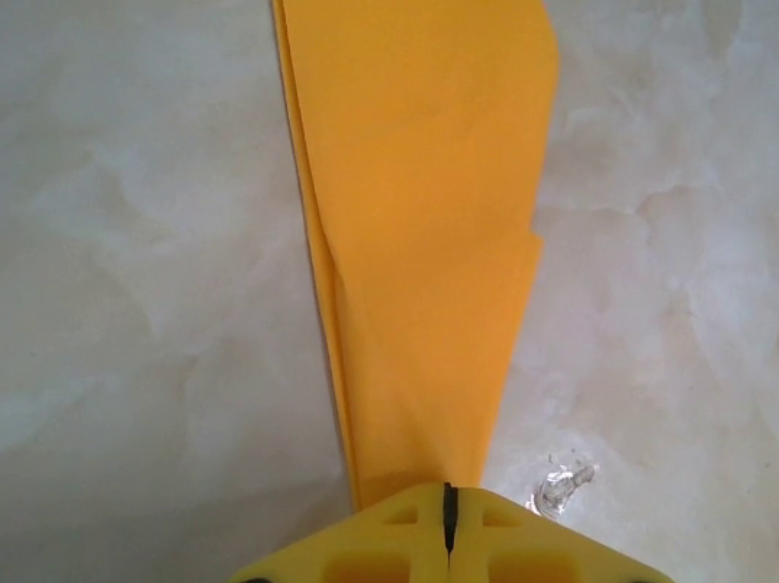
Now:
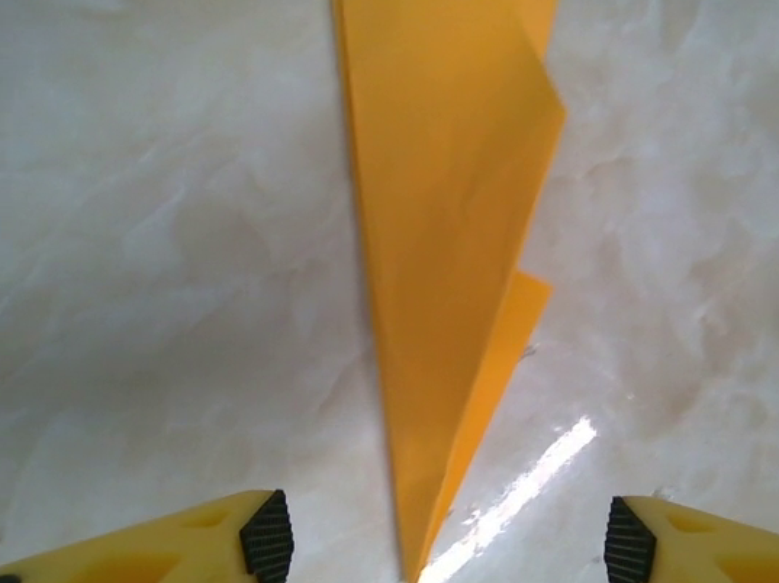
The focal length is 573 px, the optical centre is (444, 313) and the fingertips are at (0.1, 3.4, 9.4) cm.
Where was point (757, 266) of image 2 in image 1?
out of view
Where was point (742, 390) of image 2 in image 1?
out of view
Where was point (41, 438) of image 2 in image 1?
out of view
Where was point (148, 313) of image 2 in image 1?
out of view
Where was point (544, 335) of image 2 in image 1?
[605, 451]
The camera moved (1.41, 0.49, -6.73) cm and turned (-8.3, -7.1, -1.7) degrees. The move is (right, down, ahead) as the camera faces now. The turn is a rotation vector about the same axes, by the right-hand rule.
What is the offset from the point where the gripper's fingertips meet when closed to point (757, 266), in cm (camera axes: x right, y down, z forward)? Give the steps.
Match in image 1: out of view, so can't triangulate
Depth ≈ 20.3 cm
Right of the camera = (x − centre x) × depth / focal length = (757 − 444) × 20.3 / 573 = 11.1 cm
Down from the camera = (y − centre y) × depth / focal length = (266 − 313) × 20.3 / 573 = -1.7 cm
Offset = (right, down, depth) − fingertips = (11.1, -1.7, 20.3) − (0.1, 3.4, 9.4) = (11.0, -5.1, 10.9) cm
Between the fingers? no
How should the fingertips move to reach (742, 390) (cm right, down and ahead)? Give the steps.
Match in image 1: out of view, so can't triangulate
Depth ≈ 20.0 cm
Right of the camera = (x − centre x) × depth / focal length = (742 − 444) × 20.0 / 573 = 10.4 cm
Down from the camera = (y − centre y) × depth / focal length = (390 − 313) × 20.0 / 573 = 2.7 cm
Offset = (right, down, depth) − fingertips = (10.4, 2.7, 20.0) − (0.1, 3.4, 9.4) = (10.3, -0.7, 10.6) cm
Between the fingers? no
